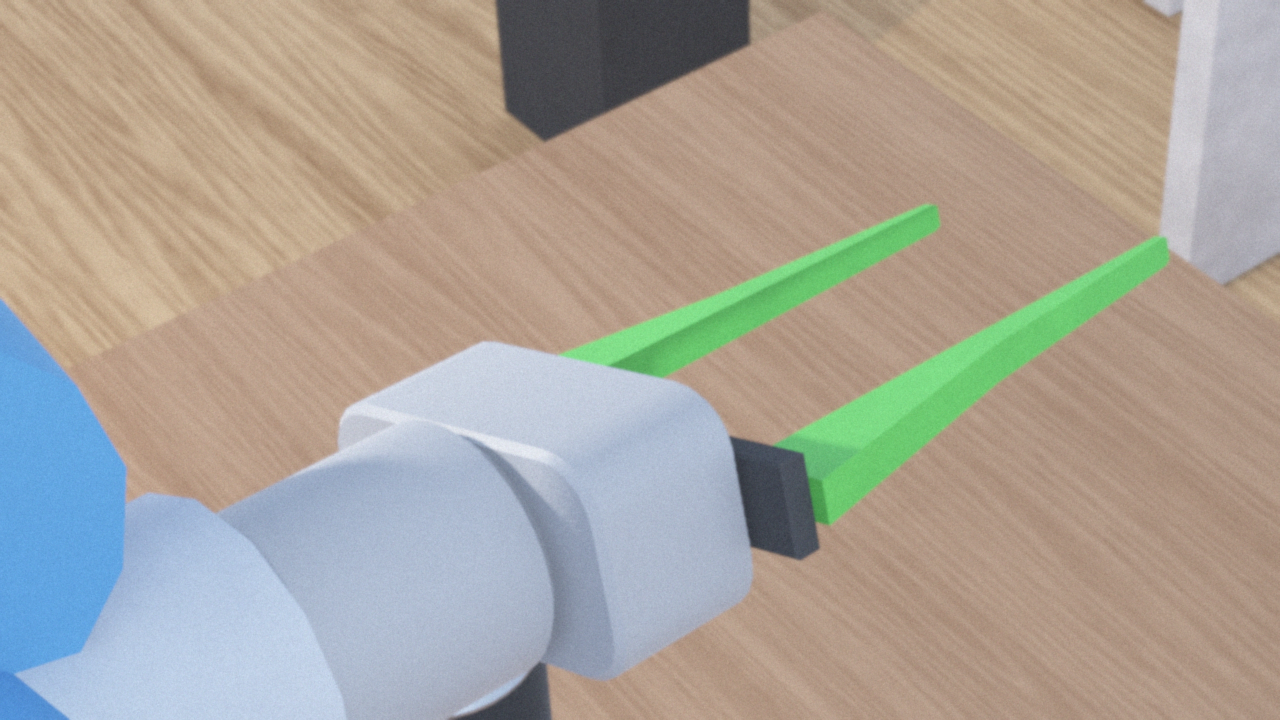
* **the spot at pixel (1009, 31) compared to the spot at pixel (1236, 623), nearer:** spot at pixel (1236, 623)
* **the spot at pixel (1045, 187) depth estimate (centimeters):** 99.9
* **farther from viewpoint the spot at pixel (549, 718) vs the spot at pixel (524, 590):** spot at pixel (549, 718)
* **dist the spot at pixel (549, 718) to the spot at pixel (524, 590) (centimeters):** 23.2
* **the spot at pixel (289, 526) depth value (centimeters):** 44.5
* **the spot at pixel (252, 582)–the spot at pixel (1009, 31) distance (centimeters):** 208.5
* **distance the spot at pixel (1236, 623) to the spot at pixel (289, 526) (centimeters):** 46.1
